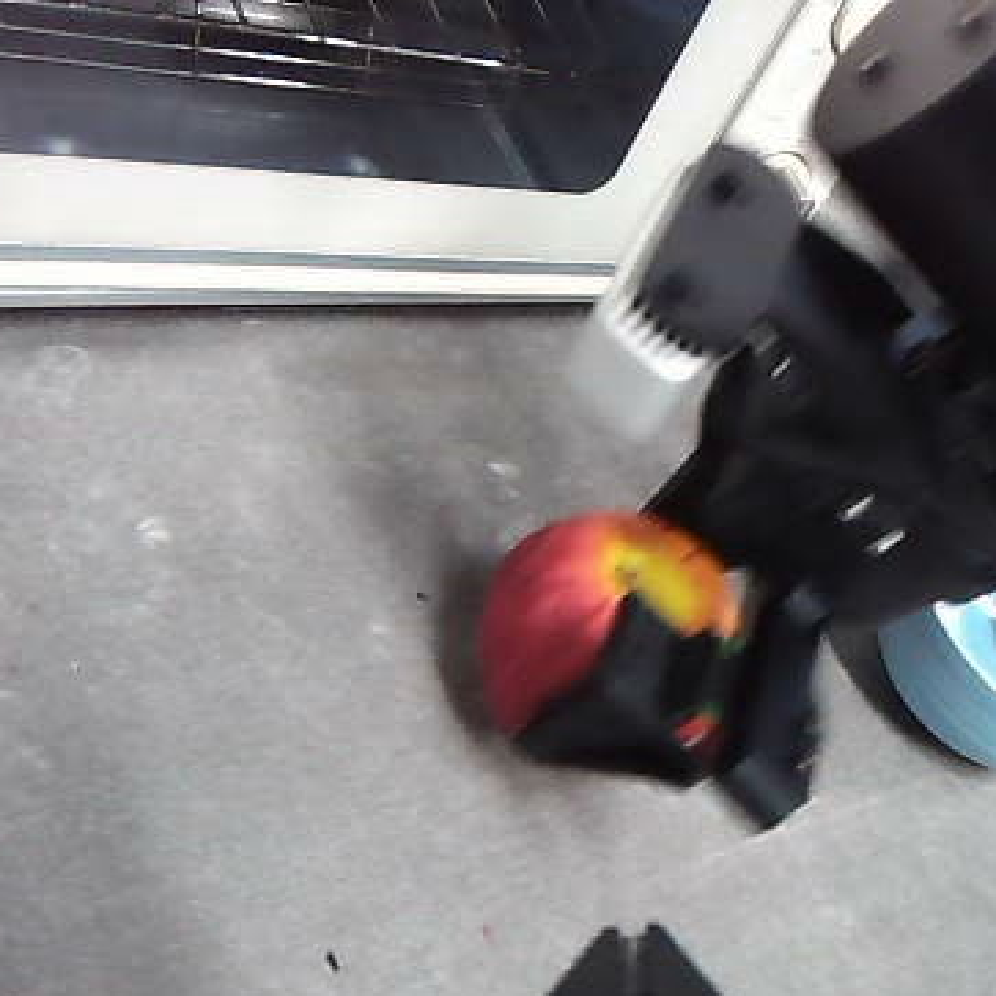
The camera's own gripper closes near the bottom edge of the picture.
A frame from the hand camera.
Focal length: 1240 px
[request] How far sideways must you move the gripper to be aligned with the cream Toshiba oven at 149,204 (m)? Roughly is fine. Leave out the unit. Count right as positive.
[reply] -0.14
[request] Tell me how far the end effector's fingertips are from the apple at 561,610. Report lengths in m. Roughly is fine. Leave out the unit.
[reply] 0.20
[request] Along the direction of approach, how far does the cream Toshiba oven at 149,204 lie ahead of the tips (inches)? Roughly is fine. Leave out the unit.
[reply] 11
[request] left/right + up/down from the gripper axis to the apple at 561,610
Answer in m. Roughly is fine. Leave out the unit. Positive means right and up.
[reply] [-0.02, -0.03]
